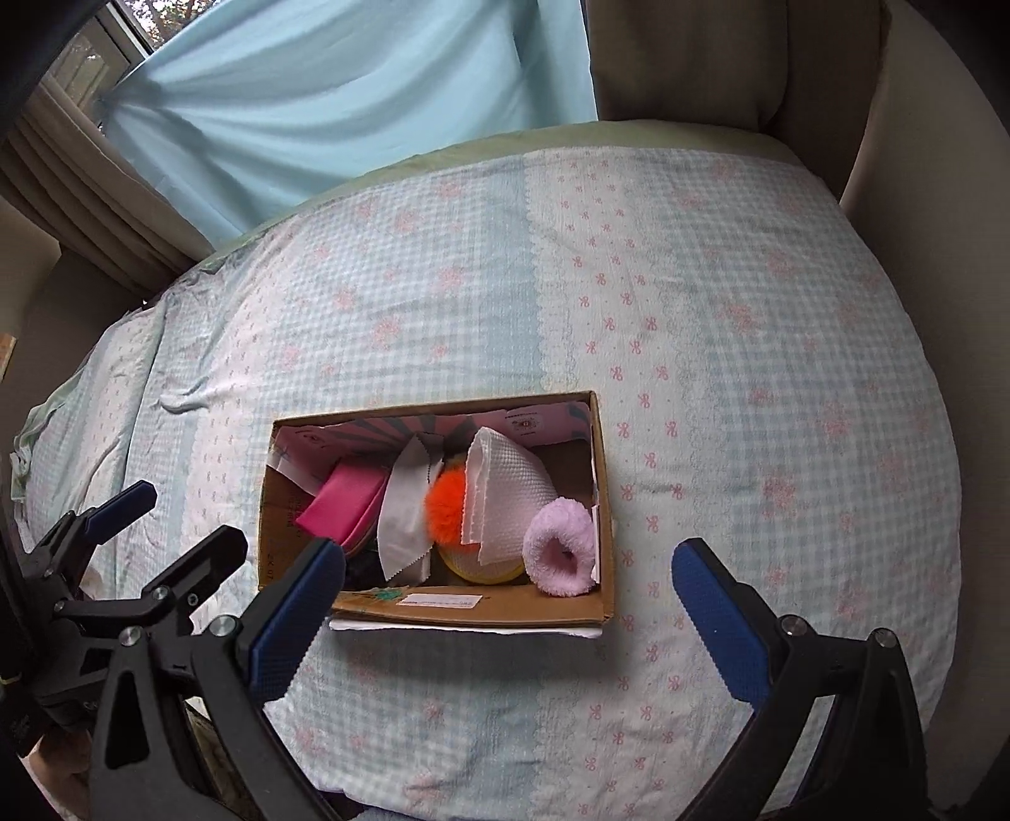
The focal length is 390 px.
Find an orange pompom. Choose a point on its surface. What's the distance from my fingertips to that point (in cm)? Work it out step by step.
Where the fingertips would meet: pixel (509, 538), depth ≈ 12.9 cm
Orange pompom: pixel (445, 499), depth ≈ 30.1 cm
Forward = object depth − fingertip depth = 30.1 − 12.9 = 17.2 cm
Right of the fingertips ≈ -4.8 cm
Down from the fingertips ≈ 1.8 cm
Distance = √(forward² + right² + down²) = √(17.2² + (-4.8)² + 1.8²) = 17.9 cm
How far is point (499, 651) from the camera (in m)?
0.312
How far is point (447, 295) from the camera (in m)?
0.449
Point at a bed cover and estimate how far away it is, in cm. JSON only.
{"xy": [726, 348], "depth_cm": 35.2}
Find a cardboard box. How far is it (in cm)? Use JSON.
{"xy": [606, 569], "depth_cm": 23.9}
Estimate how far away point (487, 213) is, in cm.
48.6
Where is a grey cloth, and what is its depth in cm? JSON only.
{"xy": [404, 525], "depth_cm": 33.1}
